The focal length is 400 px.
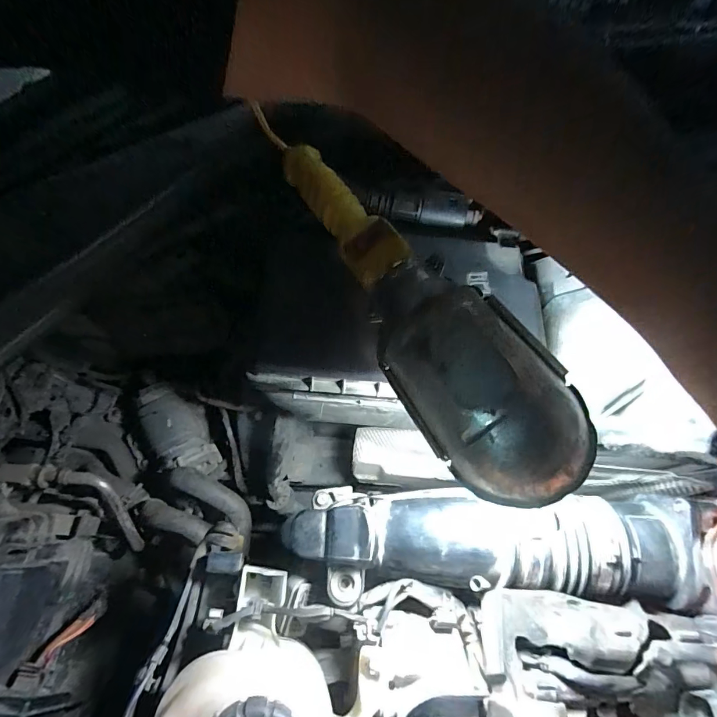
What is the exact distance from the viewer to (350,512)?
329 mm

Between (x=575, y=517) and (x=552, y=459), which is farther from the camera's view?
(x=575, y=517)

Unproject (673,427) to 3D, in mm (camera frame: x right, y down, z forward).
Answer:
(234, 51, 296)

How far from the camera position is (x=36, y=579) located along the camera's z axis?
13.93 inches

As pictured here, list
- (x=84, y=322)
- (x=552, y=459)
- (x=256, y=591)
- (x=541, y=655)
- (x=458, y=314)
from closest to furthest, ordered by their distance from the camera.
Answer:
(x=552, y=459) → (x=458, y=314) → (x=541, y=655) → (x=256, y=591) → (x=84, y=322)

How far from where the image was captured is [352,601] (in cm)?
31.9

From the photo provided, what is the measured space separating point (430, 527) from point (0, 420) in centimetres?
48.0

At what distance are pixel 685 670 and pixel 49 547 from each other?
0.547 meters

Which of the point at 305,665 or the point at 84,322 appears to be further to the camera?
the point at 84,322

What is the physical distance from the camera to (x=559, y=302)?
34.0 cm

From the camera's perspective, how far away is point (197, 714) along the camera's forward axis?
0.259 meters

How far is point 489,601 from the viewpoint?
0.295 metres

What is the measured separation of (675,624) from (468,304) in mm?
291

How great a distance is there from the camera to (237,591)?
357mm

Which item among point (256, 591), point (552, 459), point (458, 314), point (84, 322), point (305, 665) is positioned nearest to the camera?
point (552, 459)

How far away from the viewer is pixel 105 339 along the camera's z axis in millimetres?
487

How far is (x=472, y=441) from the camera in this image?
21.3cm

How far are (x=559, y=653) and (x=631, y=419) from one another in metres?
0.178

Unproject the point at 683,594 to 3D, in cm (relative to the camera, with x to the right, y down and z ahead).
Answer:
(23.9, 17.4, 29.4)

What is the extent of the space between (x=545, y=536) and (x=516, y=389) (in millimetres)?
155

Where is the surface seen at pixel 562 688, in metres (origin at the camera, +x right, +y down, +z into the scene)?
(0.140, 0.228, 0.276)

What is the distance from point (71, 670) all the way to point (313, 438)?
1.286ft

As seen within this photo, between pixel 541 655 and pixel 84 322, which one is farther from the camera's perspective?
pixel 84 322
